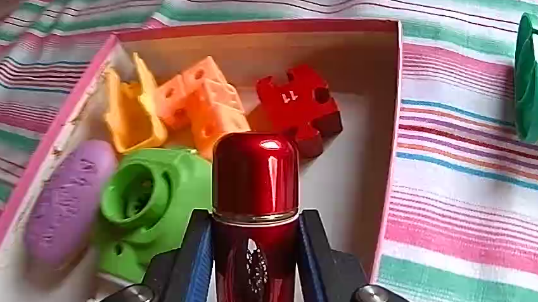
### If the glossy red metal capsule near (256, 245) slid steadily leftward across the picture while the yellow plastic bracket stayed put, would their side-to-side gap shrink at first?
yes

### If the gripper is at the image centre, which way, left or right, must it move in the image to reach the yellow plastic bracket?
left

### To close the gap between the red puzzle-shaped block near (301, 106) and the orange cube blocks by moving only the red puzzle-shaped block near (301, 106), which way should the arm slide it in the image, left or right?
left

### If you cropped inward from the left edge of this photo, which would be cut off first, the orange cube blocks or the red puzzle-shaped block near (301, 106)?
the orange cube blocks

